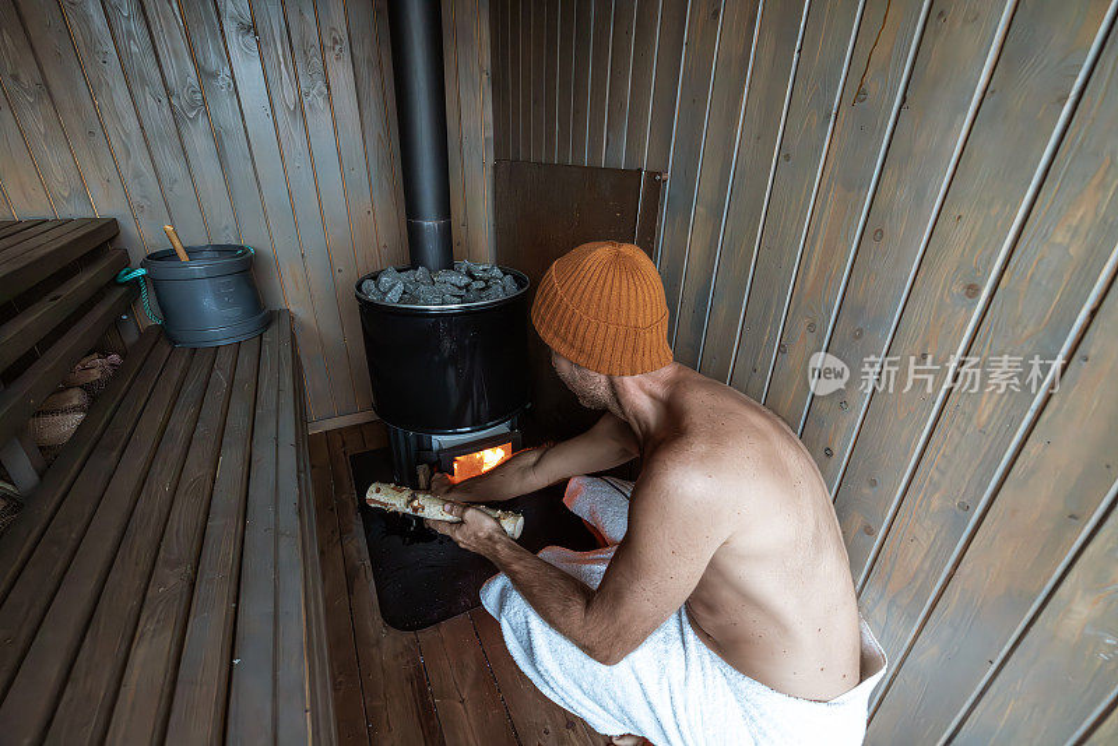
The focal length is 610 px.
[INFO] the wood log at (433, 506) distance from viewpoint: 103.6 centimeters
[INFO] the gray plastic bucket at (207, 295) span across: 26.3 centimeters
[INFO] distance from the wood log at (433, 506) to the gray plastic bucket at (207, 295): 79.1 centimeters
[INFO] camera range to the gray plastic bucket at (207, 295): 138.4 centimeters
